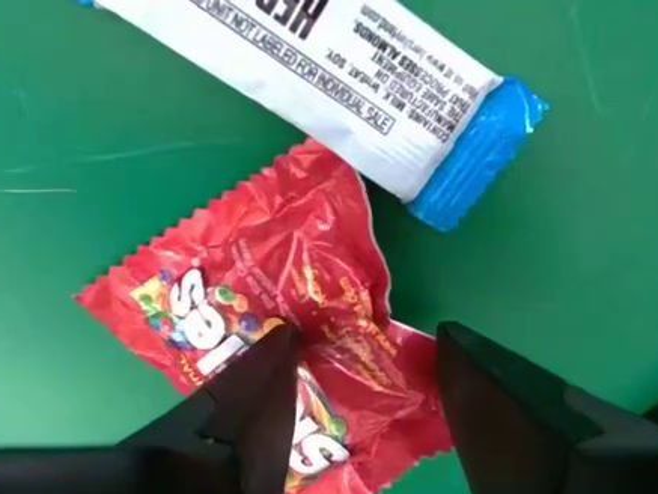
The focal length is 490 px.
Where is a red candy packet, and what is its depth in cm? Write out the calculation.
Pixel: (273, 315)
Edge pixels: (200, 209), (384, 490)
Size in pixels = √((384 − 200)² + (490 − 209)²) = 336 px
Physical size ≈ 7.8 cm
Depth = focal length × physical size ÷ size in pixels = 490 × 7.8 ÷ 336 = 11.4 cm
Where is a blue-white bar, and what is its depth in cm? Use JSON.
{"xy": [318, 76], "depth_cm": 9.1}
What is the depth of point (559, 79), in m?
0.101
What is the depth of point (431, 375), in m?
0.105
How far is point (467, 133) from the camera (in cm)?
9.6
